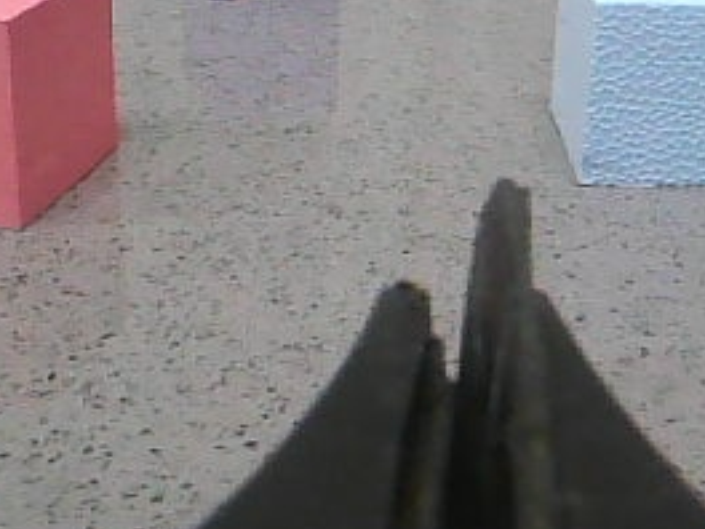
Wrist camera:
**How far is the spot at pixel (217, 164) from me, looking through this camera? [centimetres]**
The spot at pixel (217, 164) sits about 40.4 centimetres away.

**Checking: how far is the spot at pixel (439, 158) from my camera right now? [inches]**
That's 16.1 inches.

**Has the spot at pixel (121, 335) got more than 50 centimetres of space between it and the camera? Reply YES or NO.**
NO.

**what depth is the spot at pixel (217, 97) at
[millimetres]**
I'd say 453 millimetres.

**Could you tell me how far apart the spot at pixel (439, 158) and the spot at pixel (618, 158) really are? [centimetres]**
Just about 5.7 centimetres.

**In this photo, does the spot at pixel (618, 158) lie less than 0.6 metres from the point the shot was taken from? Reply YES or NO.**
YES.

